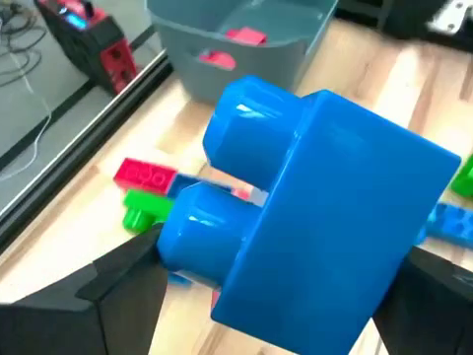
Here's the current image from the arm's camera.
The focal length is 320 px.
<question>Going from the bottom of the image toward the top, which do you get to later: the chunky blue brick located at (181, 178) or the blue block located at (302, 255)?
(a) the blue block
(b) the chunky blue brick</question>
<answer>b</answer>
<question>If fog creeps into the image from the top edge, which of the blue block located at (302, 255) or the chunky blue brick located at (181, 178) is swallowed first?
(a) the blue block
(b) the chunky blue brick</question>
<answer>b</answer>
<question>A curtain drawn sideways across the camera's view hides the chunky blue brick located at (181, 178) sooner than the blue block located at (302, 255). Was it drawn from the left or right?
(a) right
(b) left</question>
<answer>b</answer>
<question>Sweeping a sheet leftward across the whole view, which ends up covered first: the chunky blue brick located at (181, 178) or the blue block located at (302, 255)?
(a) the chunky blue brick
(b) the blue block</question>
<answer>b</answer>
<question>If a function returns true when its first argument is farther from the camera, does `check(the chunky blue brick located at (181, 178), the blue block located at (302, 255))` return true?
(a) yes
(b) no</question>
<answer>a</answer>
